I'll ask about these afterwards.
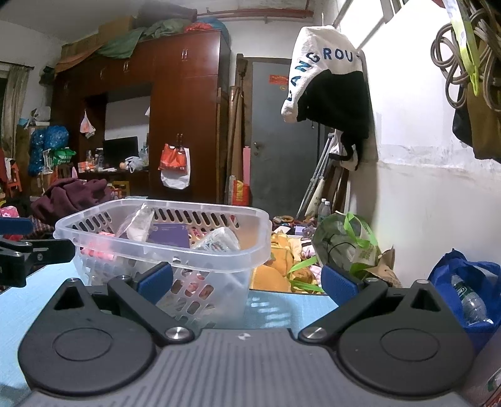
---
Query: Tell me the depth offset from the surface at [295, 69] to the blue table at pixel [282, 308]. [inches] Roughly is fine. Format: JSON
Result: {"answer_in": -27}
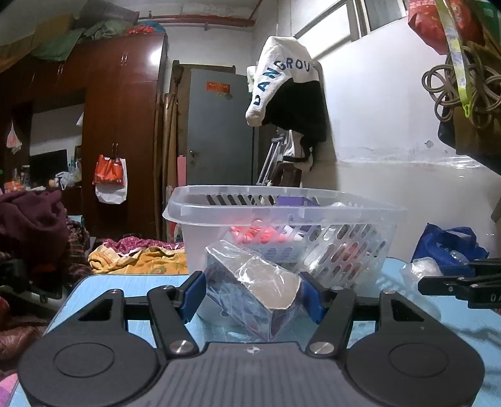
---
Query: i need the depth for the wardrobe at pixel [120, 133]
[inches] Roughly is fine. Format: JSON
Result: {"answer_in": 78}
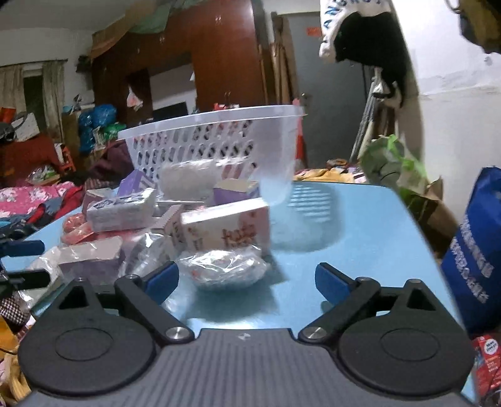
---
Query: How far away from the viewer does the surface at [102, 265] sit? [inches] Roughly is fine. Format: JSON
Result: {"answer_in": 6}
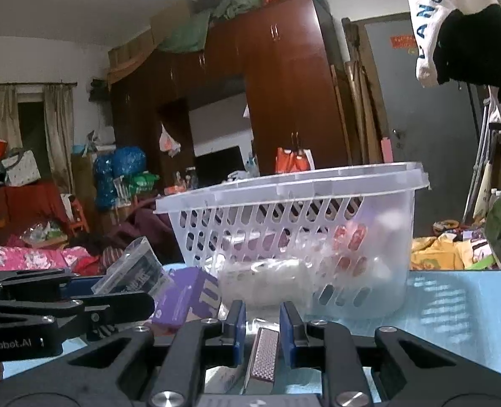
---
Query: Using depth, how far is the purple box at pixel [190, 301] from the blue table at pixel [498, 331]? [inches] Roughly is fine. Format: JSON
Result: {"answer_in": 10}
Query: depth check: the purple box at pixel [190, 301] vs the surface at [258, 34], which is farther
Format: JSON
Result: {"answer": "surface at [258, 34]"}
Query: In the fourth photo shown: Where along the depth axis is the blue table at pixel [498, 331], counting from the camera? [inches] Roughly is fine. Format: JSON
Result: {"answer_in": 7}
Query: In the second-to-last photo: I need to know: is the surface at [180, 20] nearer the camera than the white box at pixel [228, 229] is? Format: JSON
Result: {"answer": false}
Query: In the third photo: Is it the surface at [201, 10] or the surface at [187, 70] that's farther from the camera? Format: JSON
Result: {"answer": "surface at [187, 70]"}
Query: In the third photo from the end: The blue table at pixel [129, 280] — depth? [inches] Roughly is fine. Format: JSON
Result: {"answer_in": 12}
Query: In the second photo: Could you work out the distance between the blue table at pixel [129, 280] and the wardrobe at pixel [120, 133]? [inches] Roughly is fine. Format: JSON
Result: {"answer_in": 84}
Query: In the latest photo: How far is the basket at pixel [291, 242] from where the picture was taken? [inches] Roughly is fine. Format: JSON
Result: {"answer_in": 11}
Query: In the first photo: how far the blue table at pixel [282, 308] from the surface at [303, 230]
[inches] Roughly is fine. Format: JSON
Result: {"answer_in": 43}
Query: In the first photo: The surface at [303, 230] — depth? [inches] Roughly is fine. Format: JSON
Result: {"answer_in": 54}
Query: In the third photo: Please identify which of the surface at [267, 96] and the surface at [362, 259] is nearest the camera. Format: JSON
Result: {"answer": "surface at [362, 259]"}
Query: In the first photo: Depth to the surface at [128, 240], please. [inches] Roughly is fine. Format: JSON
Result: {"answer_in": 8}
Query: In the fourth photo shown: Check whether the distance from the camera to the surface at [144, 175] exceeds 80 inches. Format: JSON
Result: {"answer": true}
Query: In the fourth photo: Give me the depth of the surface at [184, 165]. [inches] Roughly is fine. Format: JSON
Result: {"answer_in": 137}
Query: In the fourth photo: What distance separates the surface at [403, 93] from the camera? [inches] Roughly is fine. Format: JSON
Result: {"answer_in": 89}
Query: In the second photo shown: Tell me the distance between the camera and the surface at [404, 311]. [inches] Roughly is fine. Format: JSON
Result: {"answer_in": 3}
